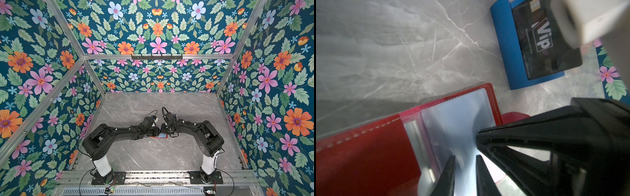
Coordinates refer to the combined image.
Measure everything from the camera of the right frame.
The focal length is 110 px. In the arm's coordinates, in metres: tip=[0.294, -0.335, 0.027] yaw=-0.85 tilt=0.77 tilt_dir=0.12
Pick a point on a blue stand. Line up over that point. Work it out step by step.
Blue stand: at (504, 51)
Going straight down, the gripper lands at: (459, 156)
Gap right in the image ≈ 0.058 m
Gap up in the image ≈ 0.115 m
Image right, in the arm's axes = (cos(yaw), sin(yaw)) = (cos(-0.85), sin(-0.85)) = (0.660, -0.751)
Image up, in the arm's axes = (-sin(yaw), cos(yaw)) = (0.751, 0.660)
Move = gap right × image right + gap up × image up = 0.058 × (0.660, -0.751) + 0.115 × (0.751, 0.660) = (0.125, 0.032) m
Target = tip + move = (0.294, -0.335) + (0.125, 0.032) = (0.419, -0.303) m
Distance to move = √(0.125² + 0.032²) = 0.129 m
Already lined up (within 0.02 m)? 0.129 ≥ 0.02, so no
